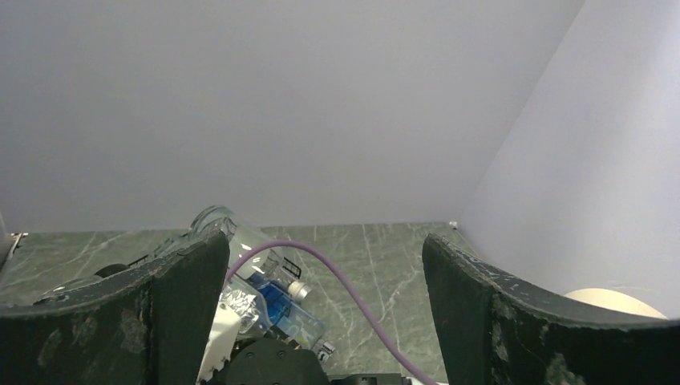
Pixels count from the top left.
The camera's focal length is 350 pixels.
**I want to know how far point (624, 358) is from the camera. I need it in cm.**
Around 4.9cm.

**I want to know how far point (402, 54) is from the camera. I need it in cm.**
Around 76.3cm.

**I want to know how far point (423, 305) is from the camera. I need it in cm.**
Around 81.9cm.

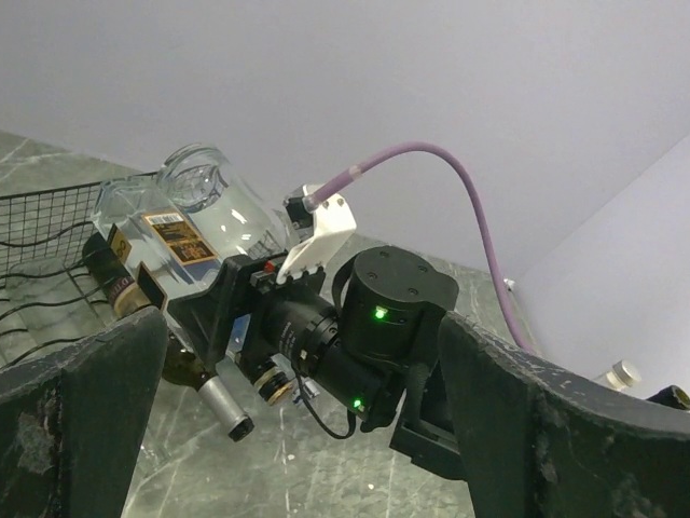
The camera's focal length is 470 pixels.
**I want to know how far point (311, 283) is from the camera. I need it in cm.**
Around 38.6cm.

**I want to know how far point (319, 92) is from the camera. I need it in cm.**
Around 71.4cm.

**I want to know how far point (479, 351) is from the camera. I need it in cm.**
Around 11.4cm.

